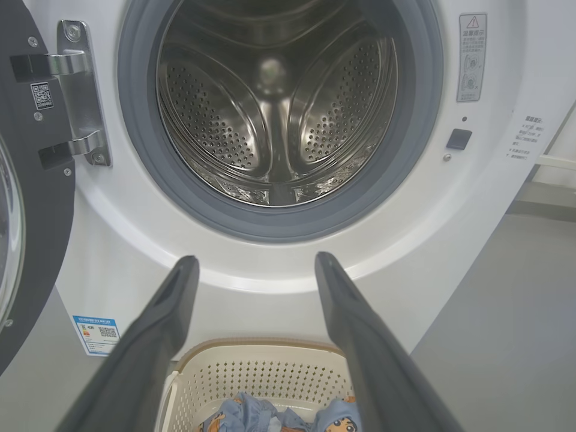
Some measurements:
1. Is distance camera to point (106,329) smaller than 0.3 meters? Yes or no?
no
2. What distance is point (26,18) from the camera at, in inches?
around 7.6 inches
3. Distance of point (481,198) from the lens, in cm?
around 36.5 centimeters
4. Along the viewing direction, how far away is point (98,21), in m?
around 0.226 meters
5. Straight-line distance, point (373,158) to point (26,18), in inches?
around 13.9 inches
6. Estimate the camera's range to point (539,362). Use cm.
around 65.4 centimeters
